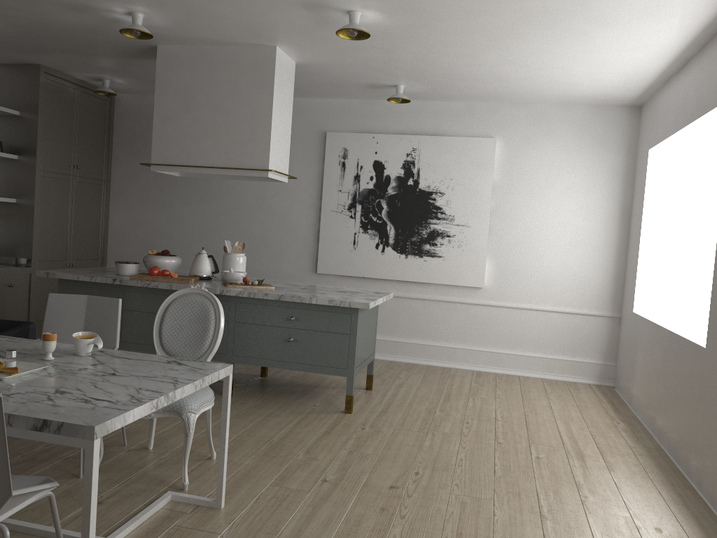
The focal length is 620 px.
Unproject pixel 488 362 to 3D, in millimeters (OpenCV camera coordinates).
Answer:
(1158, 834, 5538)

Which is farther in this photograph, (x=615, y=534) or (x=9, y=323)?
(x=9, y=323)

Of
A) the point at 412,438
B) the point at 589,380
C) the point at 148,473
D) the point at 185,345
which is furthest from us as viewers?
the point at 589,380

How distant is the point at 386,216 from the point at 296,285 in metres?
1.41

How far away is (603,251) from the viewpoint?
5.31m

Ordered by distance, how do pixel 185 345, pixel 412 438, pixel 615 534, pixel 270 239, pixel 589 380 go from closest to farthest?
pixel 615 534 < pixel 185 345 < pixel 412 438 < pixel 589 380 < pixel 270 239

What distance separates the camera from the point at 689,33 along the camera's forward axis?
3.43 metres

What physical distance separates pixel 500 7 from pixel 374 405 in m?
2.54

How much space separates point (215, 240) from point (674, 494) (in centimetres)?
448

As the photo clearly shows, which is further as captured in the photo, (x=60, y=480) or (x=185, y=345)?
(x=185, y=345)

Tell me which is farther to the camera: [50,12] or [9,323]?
[50,12]

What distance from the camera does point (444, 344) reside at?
5.64m

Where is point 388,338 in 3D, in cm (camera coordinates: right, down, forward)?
(28, 64, 574)

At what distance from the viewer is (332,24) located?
372 cm

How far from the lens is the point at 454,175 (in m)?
5.53

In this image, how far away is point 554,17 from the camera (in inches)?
131

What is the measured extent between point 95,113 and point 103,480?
4403 millimetres

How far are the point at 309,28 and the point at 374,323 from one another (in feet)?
6.66

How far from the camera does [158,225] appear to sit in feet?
20.4

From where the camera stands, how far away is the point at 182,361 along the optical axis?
96.8 inches

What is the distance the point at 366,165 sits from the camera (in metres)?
5.69

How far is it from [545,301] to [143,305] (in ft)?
10.9

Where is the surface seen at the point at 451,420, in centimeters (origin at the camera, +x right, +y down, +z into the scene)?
(59, 96, 394)
